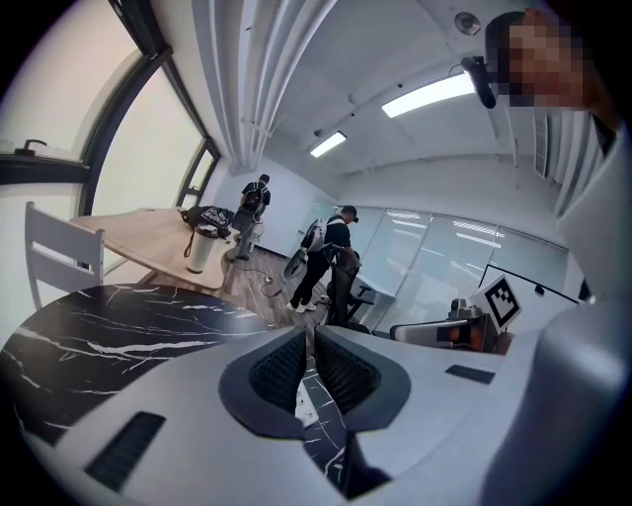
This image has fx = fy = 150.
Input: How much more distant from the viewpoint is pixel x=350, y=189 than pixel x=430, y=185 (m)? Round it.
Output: 2.0 metres
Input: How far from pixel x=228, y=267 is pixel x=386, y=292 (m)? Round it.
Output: 2.7 metres
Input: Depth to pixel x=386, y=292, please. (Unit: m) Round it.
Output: 2.3 metres
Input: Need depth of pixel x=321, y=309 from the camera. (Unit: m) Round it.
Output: 2.5 metres
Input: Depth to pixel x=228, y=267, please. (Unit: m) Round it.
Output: 2.3 metres
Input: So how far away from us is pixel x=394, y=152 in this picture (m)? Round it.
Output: 2.6 metres
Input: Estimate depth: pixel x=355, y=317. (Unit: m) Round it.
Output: 2.6 metres
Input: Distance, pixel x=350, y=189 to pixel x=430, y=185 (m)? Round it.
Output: 2.4 metres
